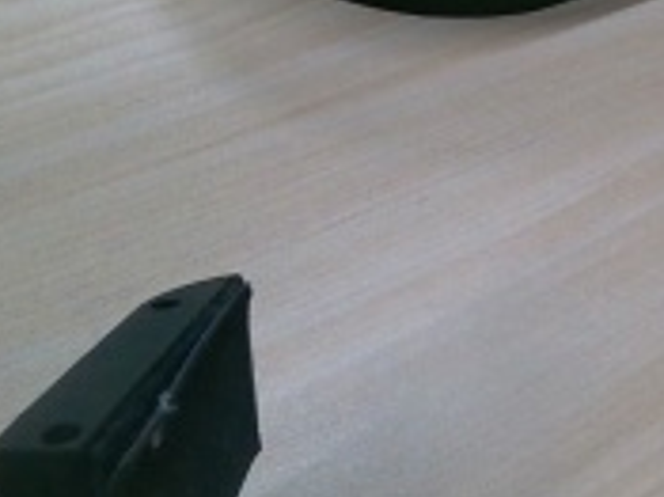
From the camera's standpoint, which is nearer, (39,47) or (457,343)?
(457,343)

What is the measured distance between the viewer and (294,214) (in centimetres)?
16.6

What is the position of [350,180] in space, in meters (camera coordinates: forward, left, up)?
(0.172, -0.005, 0.014)

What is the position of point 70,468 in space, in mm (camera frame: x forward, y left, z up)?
(68, 20, -17)

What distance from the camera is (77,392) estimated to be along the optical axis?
0.252 feet

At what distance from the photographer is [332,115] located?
18.0cm

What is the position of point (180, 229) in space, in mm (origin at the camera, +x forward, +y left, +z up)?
(162, 28, 3)

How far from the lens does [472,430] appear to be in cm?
14.7

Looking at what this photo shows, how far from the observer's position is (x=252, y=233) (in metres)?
0.163

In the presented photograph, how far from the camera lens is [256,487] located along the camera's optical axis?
5.49 inches

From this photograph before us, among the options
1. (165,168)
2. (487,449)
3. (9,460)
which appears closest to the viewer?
(9,460)

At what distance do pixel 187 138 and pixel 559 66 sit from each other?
89 millimetres

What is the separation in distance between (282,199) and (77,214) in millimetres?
37

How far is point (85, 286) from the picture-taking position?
15.5 cm

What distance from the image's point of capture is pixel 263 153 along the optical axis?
173 millimetres

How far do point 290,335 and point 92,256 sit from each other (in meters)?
0.038

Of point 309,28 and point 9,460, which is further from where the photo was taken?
point 309,28

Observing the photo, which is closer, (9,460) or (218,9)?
(9,460)

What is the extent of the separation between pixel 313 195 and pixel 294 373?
38 millimetres

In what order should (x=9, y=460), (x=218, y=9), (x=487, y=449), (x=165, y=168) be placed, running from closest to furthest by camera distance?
1. (x=9, y=460)
2. (x=487, y=449)
3. (x=165, y=168)
4. (x=218, y=9)

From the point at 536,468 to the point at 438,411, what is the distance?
21 millimetres

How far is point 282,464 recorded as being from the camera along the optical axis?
0.465 ft

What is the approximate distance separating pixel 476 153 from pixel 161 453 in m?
0.118
